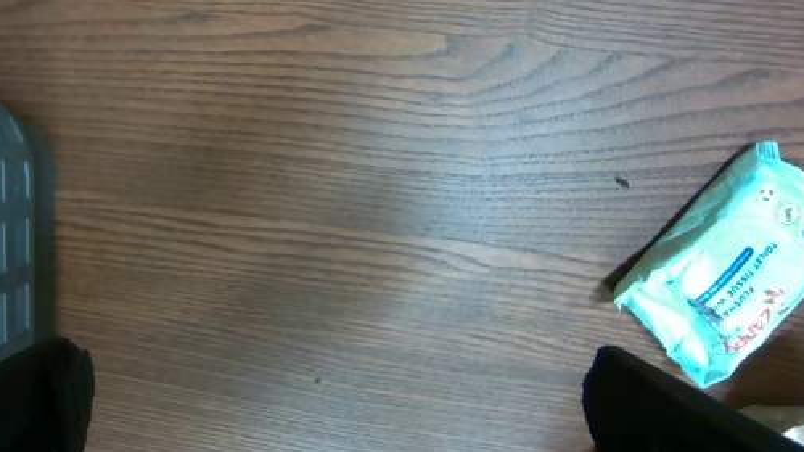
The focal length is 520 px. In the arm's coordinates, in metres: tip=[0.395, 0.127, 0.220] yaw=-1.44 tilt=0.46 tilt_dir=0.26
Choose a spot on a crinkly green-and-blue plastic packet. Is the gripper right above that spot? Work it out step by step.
Crinkly green-and-blue plastic packet: at (711, 288)
Where the gripper would land: (355, 238)
Error right in the picture ≈ 0.193 m
Error up in the picture ≈ -0.022 m
Picture right, in the arm's axes = (cos(yaw), sin(yaw)) = (cos(-1.44), sin(-1.44)) = (0.130, -0.991)
Picture up, in the arm's axes = (-sin(yaw), cos(yaw)) = (0.991, 0.130)
Move = error right × picture right + error up × picture up = 0.193 × (0.130, -0.991) + (-0.022) × (0.991, 0.130) = (0.003, -0.194) m
Target = tip + move = (0.395, 0.127) + (0.003, -0.194) = (0.398, -0.067) m
Length of the move = √(0.003² + (-0.194)²) = 0.194 m
Lined up (within 0.02 m)? 0.194 ≥ 0.02, so no
